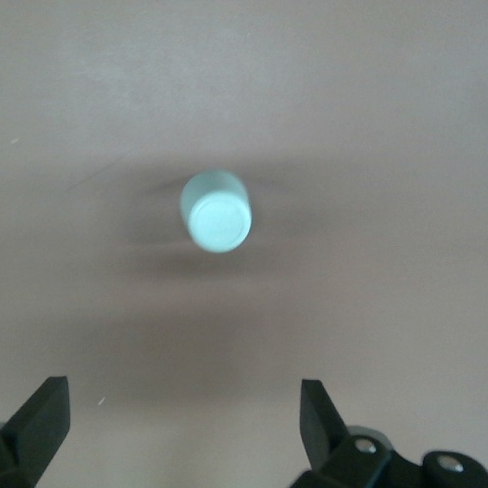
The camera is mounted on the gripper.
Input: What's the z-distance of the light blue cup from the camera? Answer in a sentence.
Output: The z-distance from the camera to the light blue cup is 13.5 inches.
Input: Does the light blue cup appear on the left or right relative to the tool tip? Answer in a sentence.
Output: To center on the light blue cup, the arm must translate right.
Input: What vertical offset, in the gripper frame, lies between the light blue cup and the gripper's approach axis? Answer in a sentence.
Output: The TCP, moving up or down in the tool frame to center on the light blue cup, needs to go 2.8 inches up.
